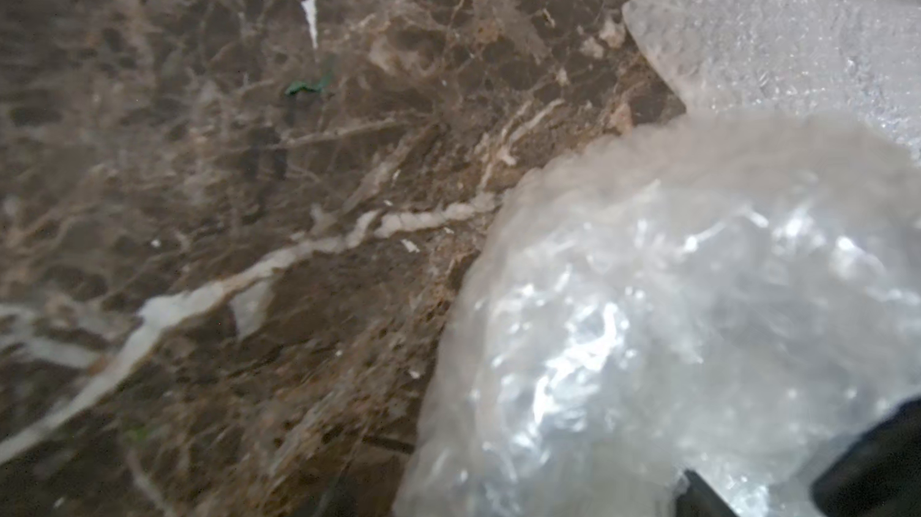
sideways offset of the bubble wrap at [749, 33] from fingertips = 11.5 cm right.
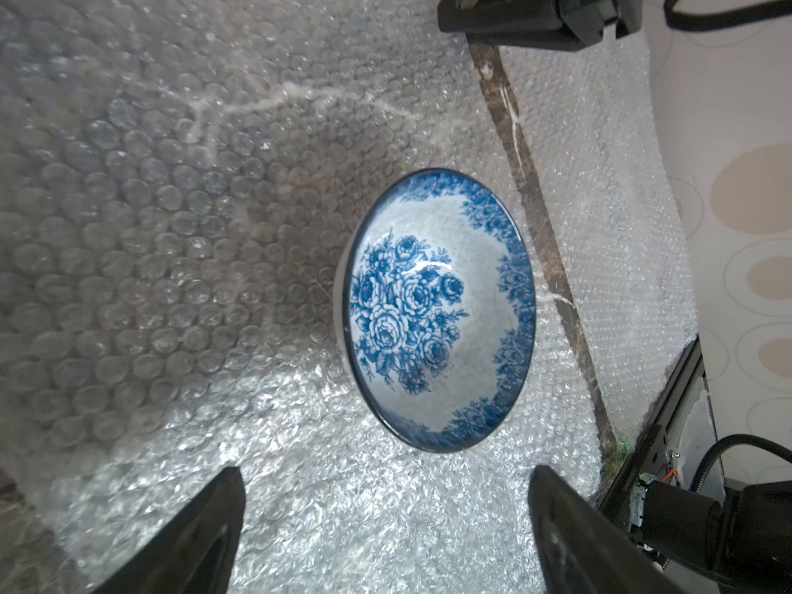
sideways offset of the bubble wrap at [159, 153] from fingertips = 9.2 cm left.
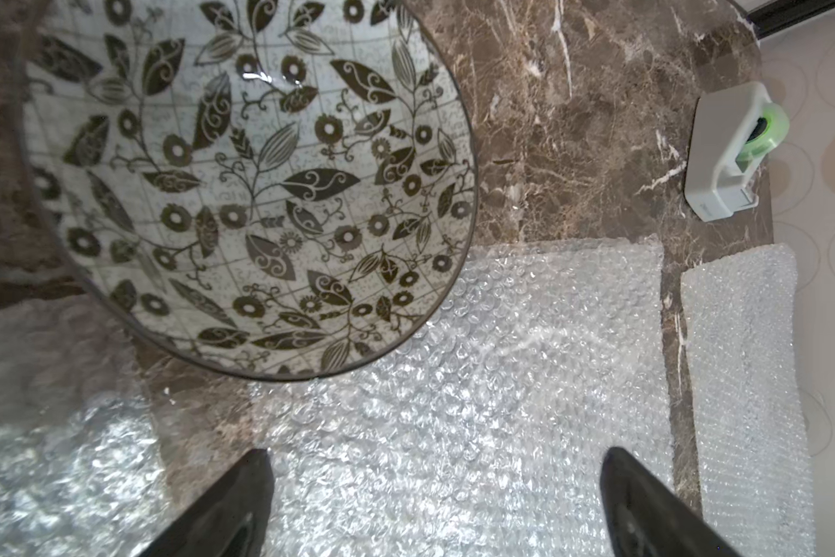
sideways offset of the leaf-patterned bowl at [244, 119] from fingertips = 6.5 cm left.
